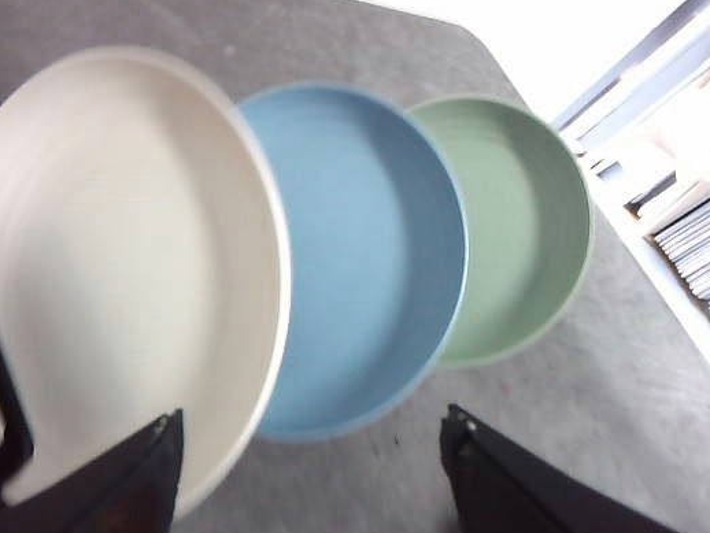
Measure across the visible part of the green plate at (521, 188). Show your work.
True size ≈ 17.7 cm
Edges: (494, 100), (524, 345)
Apparent size = sqrt((524 - 494)^2 + (345 - 100)^2) = 247 px
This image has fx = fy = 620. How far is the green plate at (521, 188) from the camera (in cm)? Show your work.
Distance from the camera = focal length * true size / apparent size = 620 * 17.7 / 247 = 44.4 cm
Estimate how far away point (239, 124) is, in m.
0.238
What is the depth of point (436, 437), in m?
0.497
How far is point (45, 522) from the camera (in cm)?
8.6
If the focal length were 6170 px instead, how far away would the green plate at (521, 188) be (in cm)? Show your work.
Distance from the camera = focal length * true size / apparent size = 6170 * 17.7 / 247 = 442.1 cm
